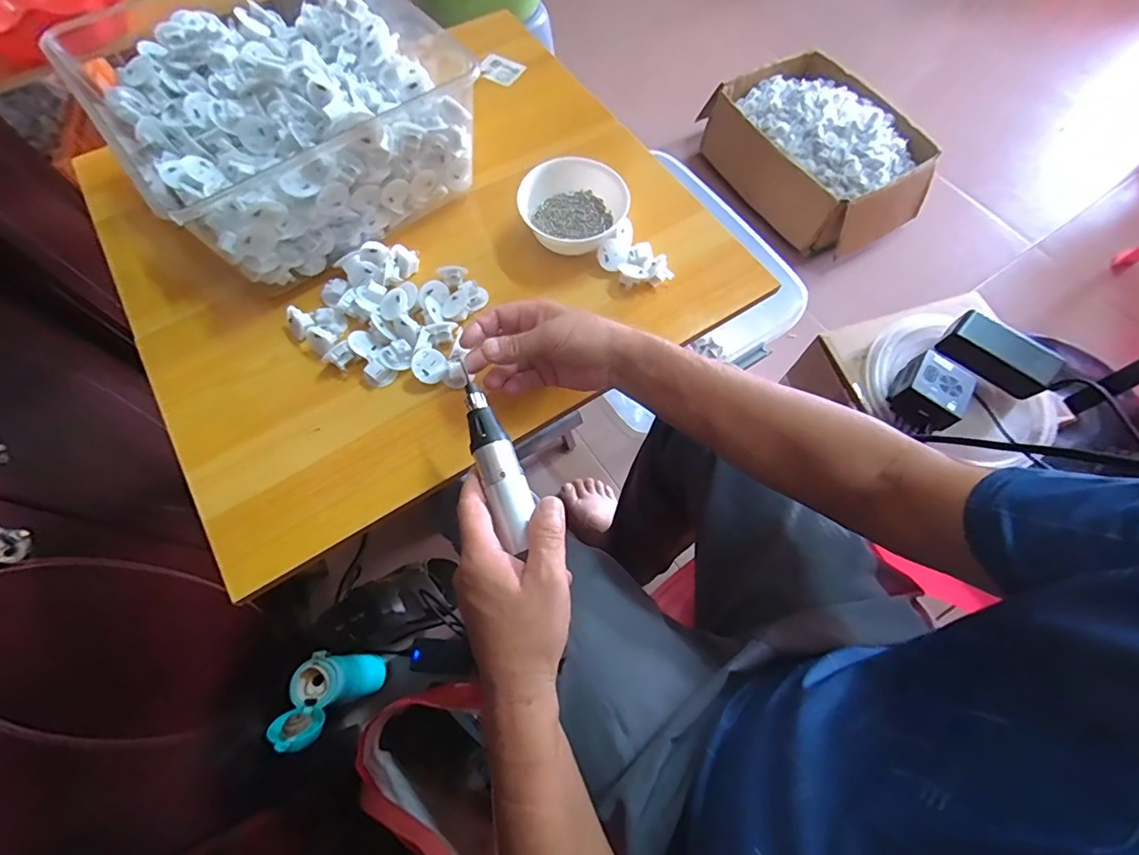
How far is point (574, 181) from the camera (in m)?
0.54
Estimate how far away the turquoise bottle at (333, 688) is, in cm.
72.2
